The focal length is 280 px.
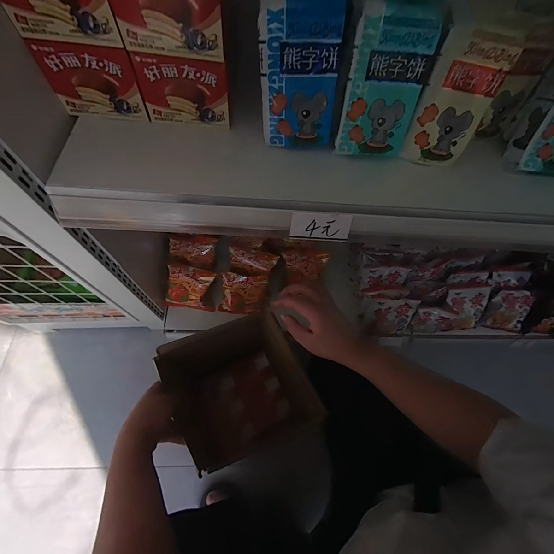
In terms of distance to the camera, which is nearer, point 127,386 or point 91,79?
point 91,79

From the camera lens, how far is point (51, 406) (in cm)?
80.0

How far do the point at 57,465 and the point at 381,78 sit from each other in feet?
3.545

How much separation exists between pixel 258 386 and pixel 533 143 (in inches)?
28.87

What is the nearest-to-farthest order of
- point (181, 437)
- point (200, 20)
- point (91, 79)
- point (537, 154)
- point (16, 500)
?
point (200, 20), point (91, 79), point (537, 154), point (181, 437), point (16, 500)

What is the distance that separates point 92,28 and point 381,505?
0.687m

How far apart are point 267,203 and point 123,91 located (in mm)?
229

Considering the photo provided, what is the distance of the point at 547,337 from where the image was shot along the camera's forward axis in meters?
0.886

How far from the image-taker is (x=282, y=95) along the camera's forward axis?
32.7 cm

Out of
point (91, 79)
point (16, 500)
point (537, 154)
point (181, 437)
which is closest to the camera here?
point (91, 79)

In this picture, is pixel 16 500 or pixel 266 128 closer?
pixel 266 128

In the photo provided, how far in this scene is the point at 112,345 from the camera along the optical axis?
0.856 metres

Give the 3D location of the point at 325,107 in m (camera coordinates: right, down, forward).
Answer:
(0.058, -0.204, 0.335)

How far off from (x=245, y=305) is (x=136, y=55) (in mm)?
566

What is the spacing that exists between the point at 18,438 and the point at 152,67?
3.213 feet

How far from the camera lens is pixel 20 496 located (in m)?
0.692

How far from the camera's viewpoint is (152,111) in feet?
1.205

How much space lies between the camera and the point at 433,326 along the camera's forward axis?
0.792m

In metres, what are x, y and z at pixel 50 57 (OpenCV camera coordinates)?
(-0.255, -0.246, 0.312)

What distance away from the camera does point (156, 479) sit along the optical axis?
1.259ft

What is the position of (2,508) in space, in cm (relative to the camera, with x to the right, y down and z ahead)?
(-67.0, 56.4, 67.8)

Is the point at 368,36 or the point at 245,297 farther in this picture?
the point at 245,297

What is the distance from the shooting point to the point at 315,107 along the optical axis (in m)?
0.336
